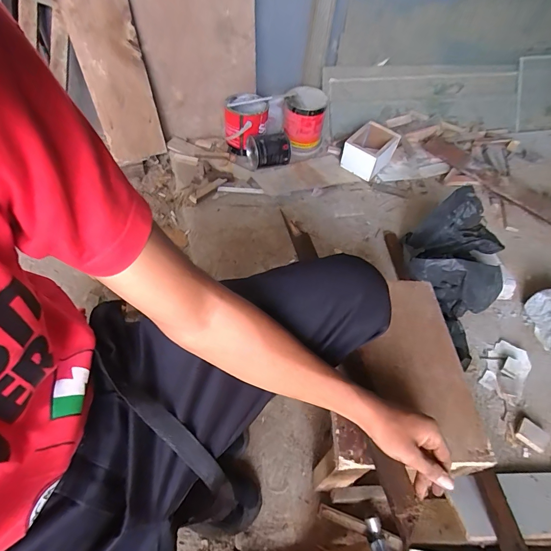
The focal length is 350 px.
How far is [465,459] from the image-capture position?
19.18 inches

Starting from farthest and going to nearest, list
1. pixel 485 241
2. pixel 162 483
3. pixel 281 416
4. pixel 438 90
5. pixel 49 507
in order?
pixel 438 90 → pixel 485 241 → pixel 281 416 → pixel 162 483 → pixel 49 507

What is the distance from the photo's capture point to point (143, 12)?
101.0 centimetres

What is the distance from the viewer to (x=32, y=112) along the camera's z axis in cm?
19.9

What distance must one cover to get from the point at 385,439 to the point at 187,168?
104.7 cm

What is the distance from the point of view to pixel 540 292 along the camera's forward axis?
90.4cm

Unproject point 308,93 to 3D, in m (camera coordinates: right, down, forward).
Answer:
(0.123, -0.673, 1.308)

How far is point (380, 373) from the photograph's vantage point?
1.818 ft

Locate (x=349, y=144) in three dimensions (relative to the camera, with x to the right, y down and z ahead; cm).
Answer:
(24.2, -43.0, 115.8)

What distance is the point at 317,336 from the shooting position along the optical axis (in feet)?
1.472

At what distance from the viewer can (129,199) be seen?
27.8cm

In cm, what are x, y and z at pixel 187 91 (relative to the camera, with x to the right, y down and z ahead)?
(-30.1, -62.7, 120.2)

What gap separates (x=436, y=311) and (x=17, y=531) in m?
0.620

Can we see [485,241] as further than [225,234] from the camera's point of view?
No

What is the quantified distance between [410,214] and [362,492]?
2.659ft

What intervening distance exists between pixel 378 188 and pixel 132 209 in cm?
106.5

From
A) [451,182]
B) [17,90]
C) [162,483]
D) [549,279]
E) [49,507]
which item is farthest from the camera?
[451,182]

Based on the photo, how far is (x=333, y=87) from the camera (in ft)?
4.257

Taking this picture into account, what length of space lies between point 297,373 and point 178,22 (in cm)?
114.9

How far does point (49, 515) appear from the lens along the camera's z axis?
31.8 centimetres

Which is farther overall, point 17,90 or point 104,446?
point 104,446

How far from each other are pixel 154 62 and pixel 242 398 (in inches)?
43.14

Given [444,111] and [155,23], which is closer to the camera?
[155,23]
